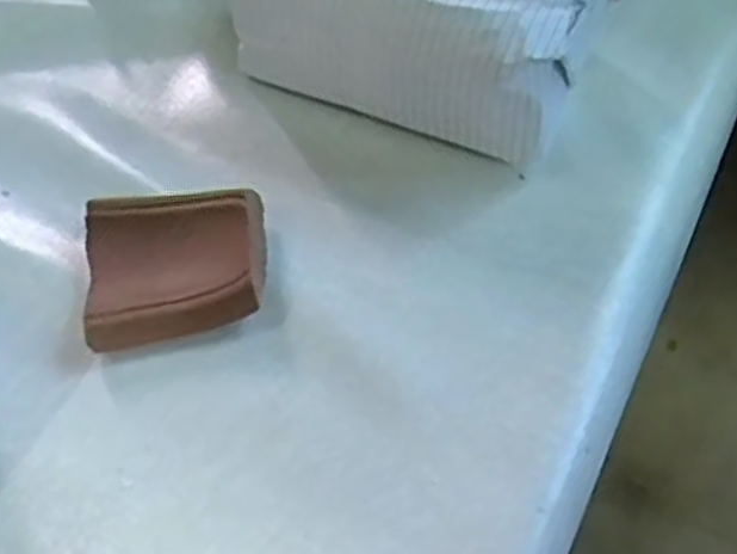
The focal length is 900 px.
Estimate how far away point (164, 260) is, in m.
0.449
